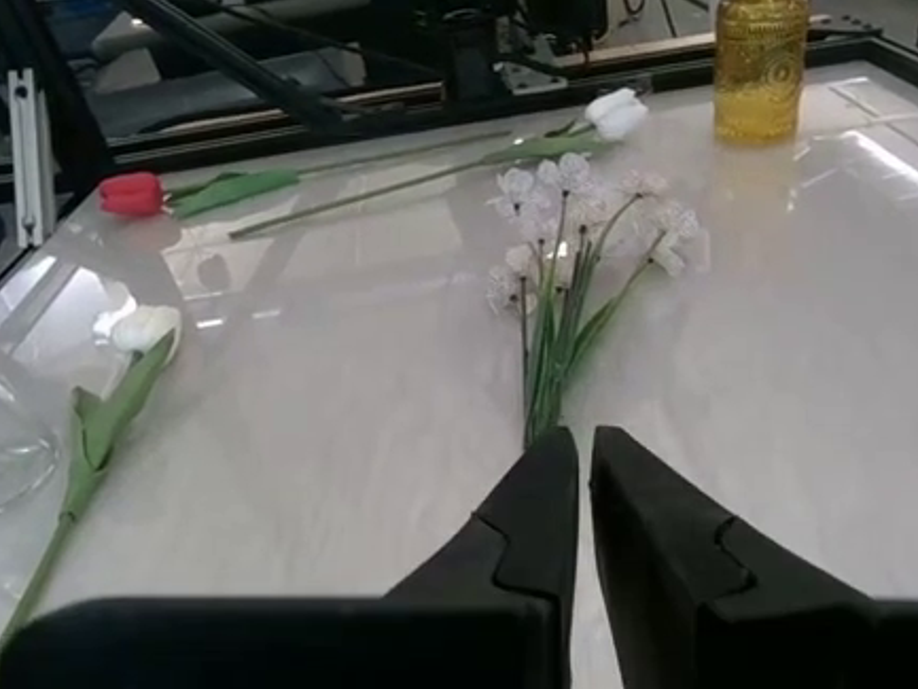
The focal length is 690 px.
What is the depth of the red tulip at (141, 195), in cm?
52.8
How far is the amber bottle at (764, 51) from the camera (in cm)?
48.1
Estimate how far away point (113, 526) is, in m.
0.289
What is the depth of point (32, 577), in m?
0.272
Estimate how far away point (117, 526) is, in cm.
28.9
